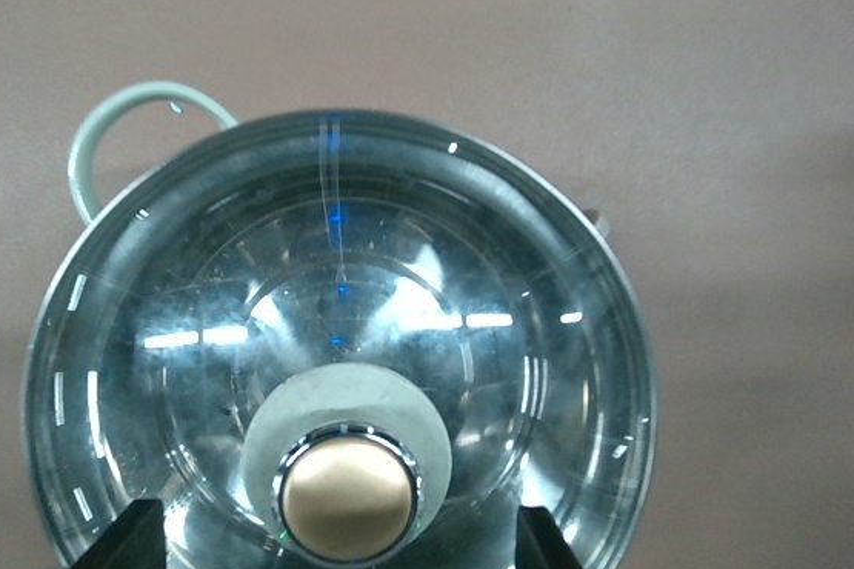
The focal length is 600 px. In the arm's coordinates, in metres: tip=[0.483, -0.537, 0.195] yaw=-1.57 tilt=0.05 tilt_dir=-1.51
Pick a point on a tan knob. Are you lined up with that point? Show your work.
Tan knob: pixel (348, 489)
Spot straight below the gripper: (341, 525)
Gap right in the image ≈ 0.003 m
Gap up in the image ≈ 0.011 m
Image right, in the arm's axes = (cos(yaw), sin(yaw)) = (cos(-1.57), sin(-1.57)) = (0.001, -1.000)
Image up, in the arm's axes = (-sin(yaw), cos(yaw)) = (1.000, 0.001)
Move = gap right × image right + gap up × image up = 0.003 × (0.001, -1.000) + 0.011 × (1.000, 0.001) = (0.011, -0.003) m
Goal = tip + move = (0.483, -0.537) + (0.011, -0.003) = (0.494, -0.540) m
Distance to move = √(0.011² + (-0.003)²) = 0.011 m
Lined up (within 0.02 m)? 0.011 < 0.02, so yes
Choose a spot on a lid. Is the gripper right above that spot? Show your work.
Lid: pixel (451, 320)
Spot straight below the gripper: (341, 525)
Gap right in the image ≈ 0.045 m
Gap up in the image ≈ 0.051 m
Image right, in the arm's axes = (cos(yaw), sin(yaw)) = (cos(-1.57), sin(-1.57)) = (0.001, -1.000)
Image up, in the arm's axes = (-sin(yaw), cos(yaw)) = (1.000, 0.001)
Move = gap right × image right + gap up × image up = 0.045 × (0.001, -1.000) + 0.051 × (1.000, 0.001) = (0.051, -0.045) m
Goal = tip + move = (0.483, -0.537) + (0.051, -0.045) = (0.534, -0.582) m
Distance to move = √(0.051² + (-0.045)²) = 0.068 m
Lined up (within 0.02 m)? 0.068 ≥ 0.02, so no
